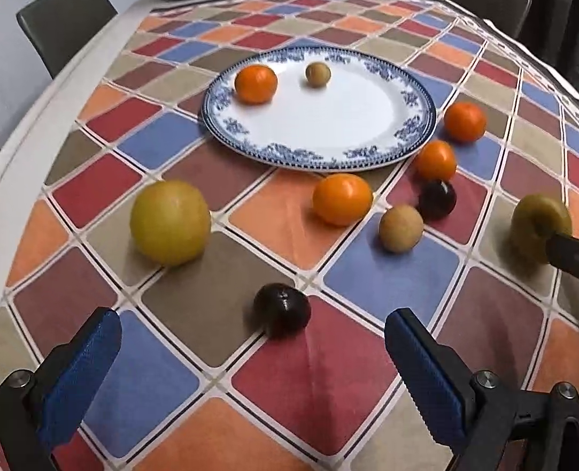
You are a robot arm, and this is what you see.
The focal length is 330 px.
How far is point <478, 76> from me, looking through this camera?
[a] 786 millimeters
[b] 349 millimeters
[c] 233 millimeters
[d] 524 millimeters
[b] 349 millimeters
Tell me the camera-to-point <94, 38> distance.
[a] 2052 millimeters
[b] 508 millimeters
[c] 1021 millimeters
[b] 508 millimeters
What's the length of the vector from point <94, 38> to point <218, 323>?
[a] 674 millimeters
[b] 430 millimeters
[a] 674 millimeters
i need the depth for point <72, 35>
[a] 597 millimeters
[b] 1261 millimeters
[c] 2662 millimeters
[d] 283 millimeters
[a] 597 millimeters
